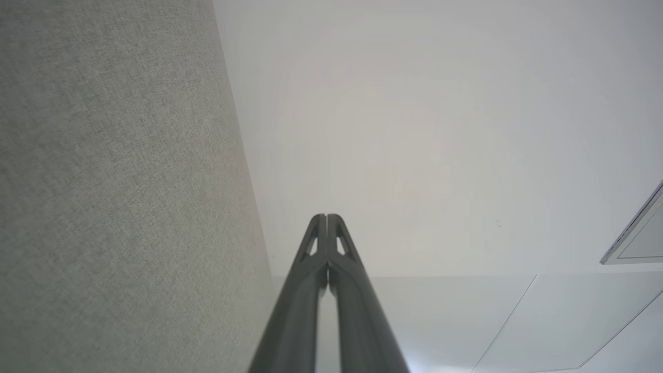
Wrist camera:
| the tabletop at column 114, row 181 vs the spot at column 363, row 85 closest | The tabletop at column 114, row 181 |
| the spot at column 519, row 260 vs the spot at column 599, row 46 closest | The spot at column 599, row 46 |
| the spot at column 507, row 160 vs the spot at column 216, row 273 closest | The spot at column 216, row 273 |
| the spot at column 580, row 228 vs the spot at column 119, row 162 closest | The spot at column 119, row 162 |
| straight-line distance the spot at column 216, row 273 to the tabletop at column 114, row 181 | 15.3 cm |
